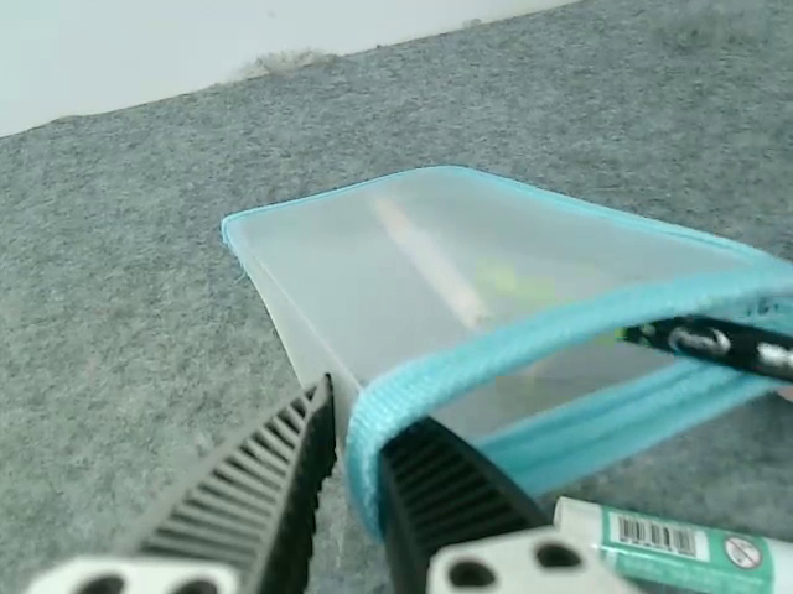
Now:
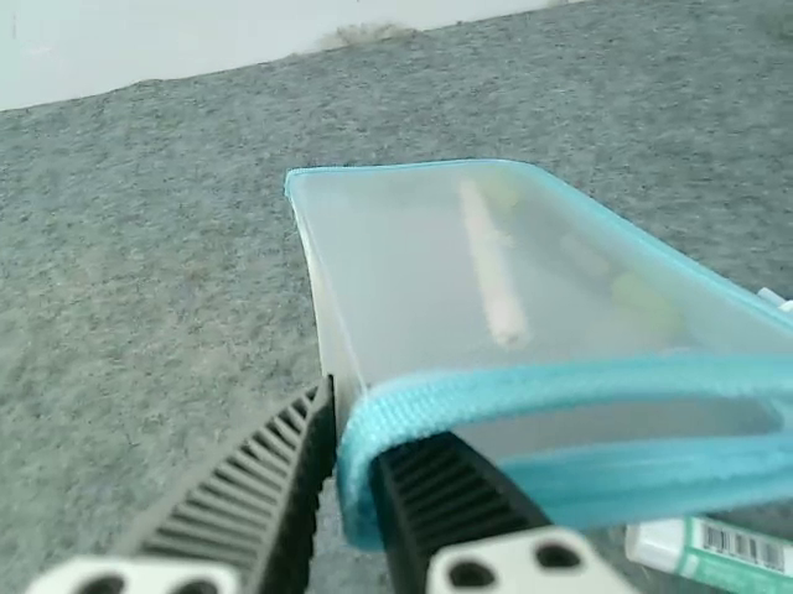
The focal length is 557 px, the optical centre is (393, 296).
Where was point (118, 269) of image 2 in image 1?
[37, 312]
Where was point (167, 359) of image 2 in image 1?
[92, 401]
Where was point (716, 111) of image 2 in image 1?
[621, 121]
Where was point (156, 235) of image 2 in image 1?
[78, 274]
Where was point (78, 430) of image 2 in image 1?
[0, 483]
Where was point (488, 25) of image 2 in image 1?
[407, 48]
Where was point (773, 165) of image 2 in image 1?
[676, 168]
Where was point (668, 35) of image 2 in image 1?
[575, 50]
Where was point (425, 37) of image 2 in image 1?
[346, 62]
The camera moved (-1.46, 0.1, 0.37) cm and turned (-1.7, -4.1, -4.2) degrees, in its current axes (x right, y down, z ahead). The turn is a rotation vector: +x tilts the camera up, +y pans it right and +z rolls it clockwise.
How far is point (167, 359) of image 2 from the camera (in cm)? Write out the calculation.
Same point in image 1: (92, 401)
Lens distortion: small
Without the rotation = (92, 401) rotated by (1.7, 4.1, 4.2) degrees = (137, 361)
Parallax in x = 137 − 167 = -30 px
Pixels from centre = 137 − 393 = -256 px
Depth = (focal length × move right − pixels from centre × move ahead) ÷ parallax = (557 × (-1.46) − (-256) × 0.37) ÷ (-30) = (-813.22 − (-94.72)) ÷ (-30) = -718.5 ÷ (-30) = 23.9 cm
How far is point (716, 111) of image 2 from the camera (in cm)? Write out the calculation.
Same point in image 1: (621, 121)
Lens distortion: small
Without the rotation = (621, 121) rotated by (1.7, 4.1, 4.2) degrees = (685, 116)
Parallax in x = 685 − 716 = -31 px
Pixels from centre = 685 − 393 = 292 px
Depth = (focal length × move right − pixels from centre × move ahead) ÷ parallax = (557 × (-1.46) − 292 × 0.37) ÷ (-31) = (-813.22 − 108.04) ÷ (-31) = -921.26 ÷ (-31) = 29.7 cm
